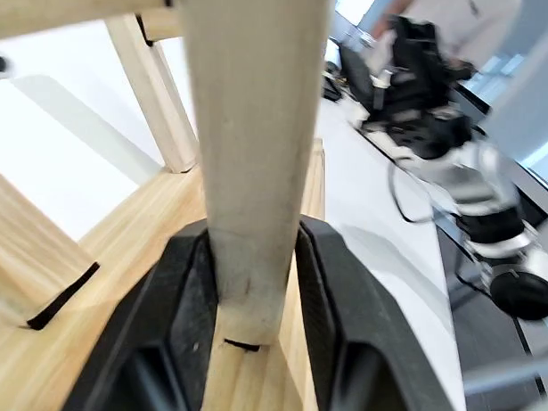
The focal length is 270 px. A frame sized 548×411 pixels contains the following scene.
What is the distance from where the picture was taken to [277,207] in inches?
2.62

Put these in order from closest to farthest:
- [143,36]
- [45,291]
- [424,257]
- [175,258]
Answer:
[175,258] → [45,291] → [143,36] → [424,257]

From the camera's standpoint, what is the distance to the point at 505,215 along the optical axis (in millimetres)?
318

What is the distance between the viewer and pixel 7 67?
24.7 cm

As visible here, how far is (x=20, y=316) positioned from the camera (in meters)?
0.090

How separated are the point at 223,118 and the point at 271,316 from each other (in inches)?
2.62

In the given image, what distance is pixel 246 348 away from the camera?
0.100 m

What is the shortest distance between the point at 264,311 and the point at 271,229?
0.036 m

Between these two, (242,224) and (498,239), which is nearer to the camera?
(242,224)

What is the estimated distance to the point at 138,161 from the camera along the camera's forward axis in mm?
254

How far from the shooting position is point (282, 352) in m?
0.102

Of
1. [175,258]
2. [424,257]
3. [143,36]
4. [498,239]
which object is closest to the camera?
[175,258]

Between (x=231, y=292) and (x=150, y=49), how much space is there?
186 mm

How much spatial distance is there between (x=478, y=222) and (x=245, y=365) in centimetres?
35.6

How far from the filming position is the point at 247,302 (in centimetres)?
8.8

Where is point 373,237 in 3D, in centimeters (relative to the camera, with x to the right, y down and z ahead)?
(14.5, 4.7, 38.9)

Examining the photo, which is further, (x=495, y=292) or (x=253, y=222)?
(x=495, y=292)

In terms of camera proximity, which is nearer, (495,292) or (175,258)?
(175,258)

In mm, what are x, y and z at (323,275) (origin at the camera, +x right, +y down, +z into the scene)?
(12, 16, 63)

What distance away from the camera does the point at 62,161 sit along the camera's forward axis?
0.700 feet

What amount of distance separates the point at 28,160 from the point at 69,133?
0.047 metres

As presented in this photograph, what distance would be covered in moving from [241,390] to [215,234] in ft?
0.210

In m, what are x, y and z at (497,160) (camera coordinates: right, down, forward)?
(0.247, -0.050, 0.299)
